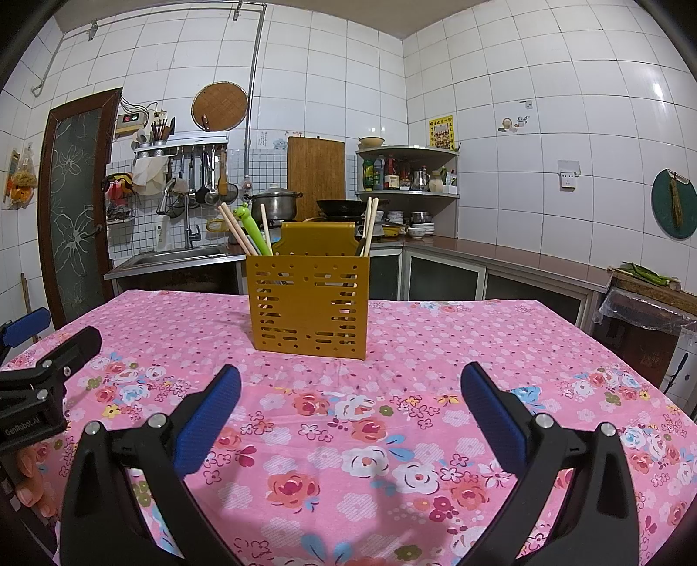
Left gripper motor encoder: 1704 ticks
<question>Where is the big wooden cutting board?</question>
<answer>It is leaning upright against the tiled wall, next to the silver pot.</answer>
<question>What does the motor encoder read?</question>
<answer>The left gripper motor encoder reads 1704 ticks.</answer>
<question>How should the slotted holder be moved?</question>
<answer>Grip it firmly and keep it upright so the sticks inside don't fall out.</answer>
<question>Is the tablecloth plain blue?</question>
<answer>No, the tablecloth is pink with a flower pattern.</answer>
<question>Give me the range from the camera to the spot at (249, 227). Use cm.</question>
<answer>32.1</answer>
<question>Give me the direct distance from the spot at (249, 227) to the point at (124, 284). Use cm.</question>
<answer>100.7</answer>
